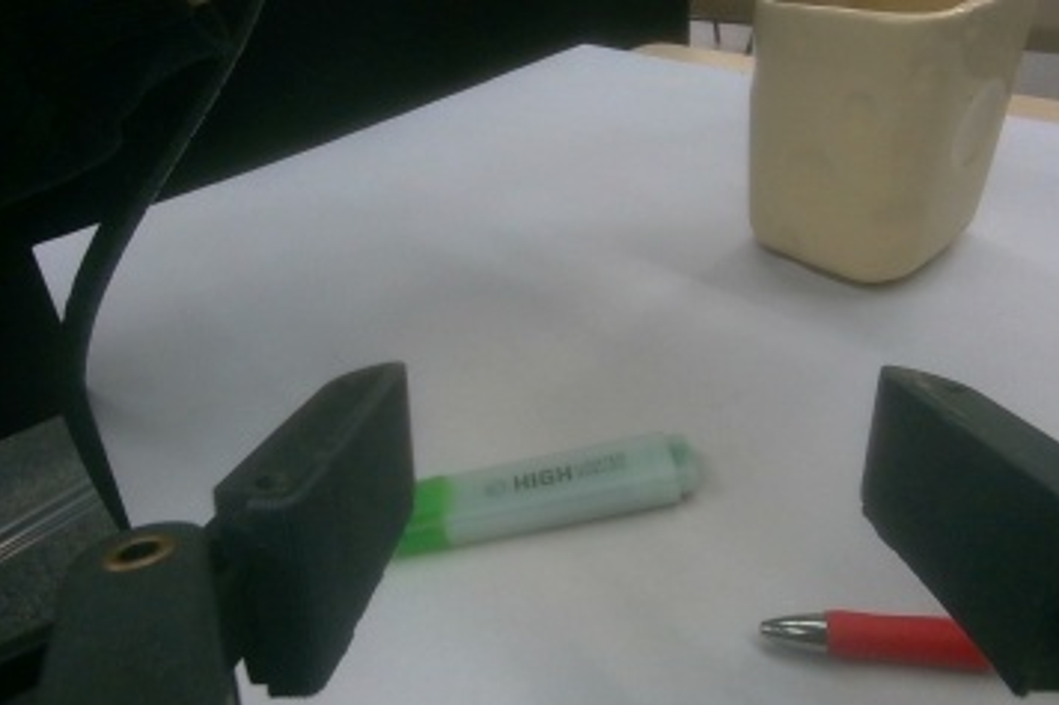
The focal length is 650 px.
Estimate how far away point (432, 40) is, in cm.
71.1
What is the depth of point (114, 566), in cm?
5.9
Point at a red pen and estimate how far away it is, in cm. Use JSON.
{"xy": [882, 635], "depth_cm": 16.0}
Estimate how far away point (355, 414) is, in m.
0.081
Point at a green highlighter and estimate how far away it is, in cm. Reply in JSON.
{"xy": [551, 492], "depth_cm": 20.3}
